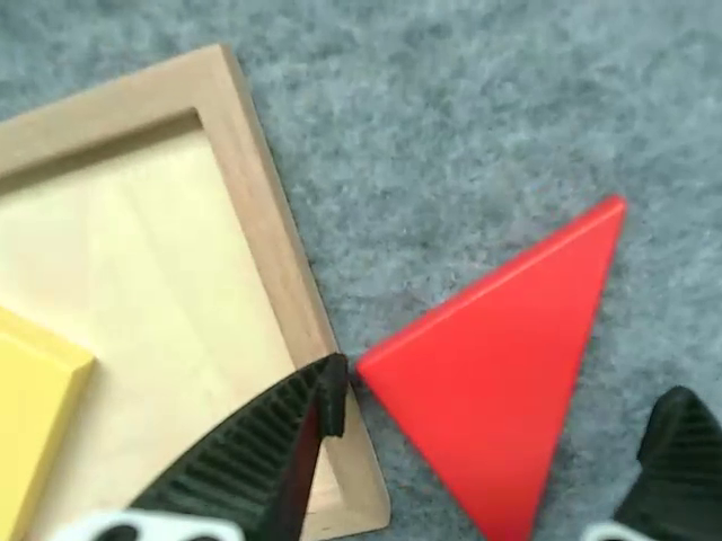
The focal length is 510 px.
If you measured straight from the tray at (265, 242) to the red triangle at (496, 373) with a ruler, what would you get? Answer: 58 mm.
what is distance between point (504, 503) and point (35, 117) Answer: 135 mm.
How distant is point (390, 185) from point (420, 512)? Answer: 88 mm.
how far between point (481, 209) and point (524, 302) Answer: 22 mm.
Say the depth of point (390, 185). Answer: 112 mm.
Give me the depth of the red triangle at (496, 373). Answer: 112 mm.
